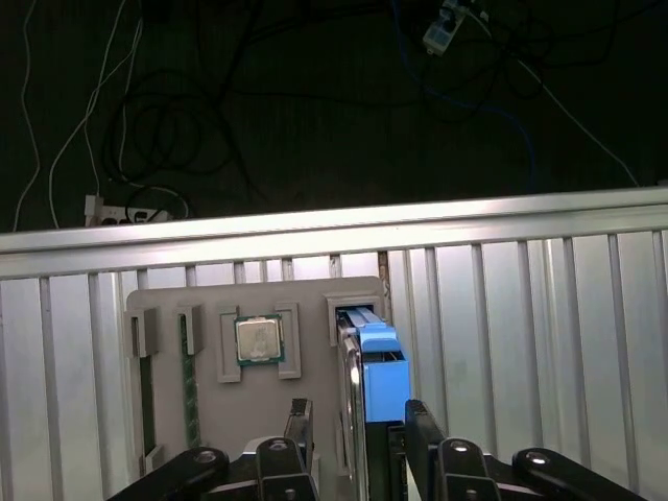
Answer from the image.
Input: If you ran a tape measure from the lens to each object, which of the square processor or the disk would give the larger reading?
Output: the square processor
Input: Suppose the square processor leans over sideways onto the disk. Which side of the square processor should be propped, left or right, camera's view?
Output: right
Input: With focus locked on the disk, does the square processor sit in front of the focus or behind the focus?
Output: behind the focus
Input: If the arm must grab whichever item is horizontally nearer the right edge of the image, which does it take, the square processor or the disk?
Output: the disk
